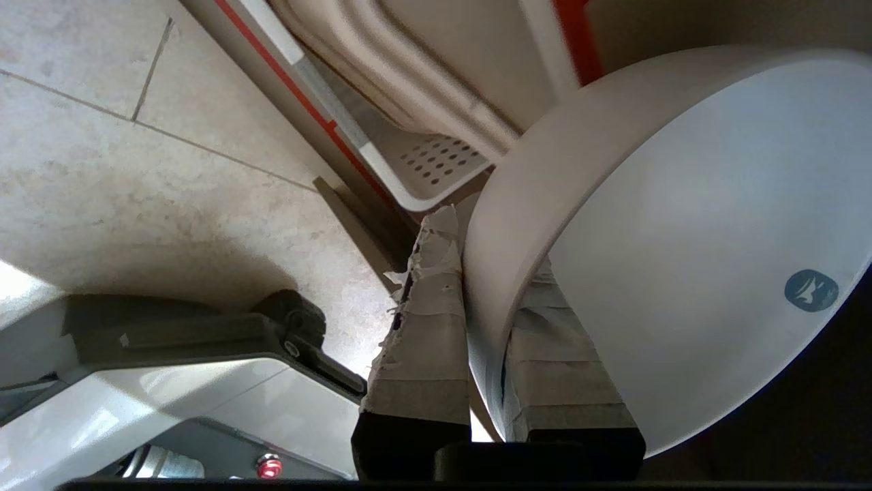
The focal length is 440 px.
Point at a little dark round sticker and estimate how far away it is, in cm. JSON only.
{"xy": [809, 288], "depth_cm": 12.4}
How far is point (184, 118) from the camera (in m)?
0.525
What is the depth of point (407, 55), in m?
0.214
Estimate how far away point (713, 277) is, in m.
0.139
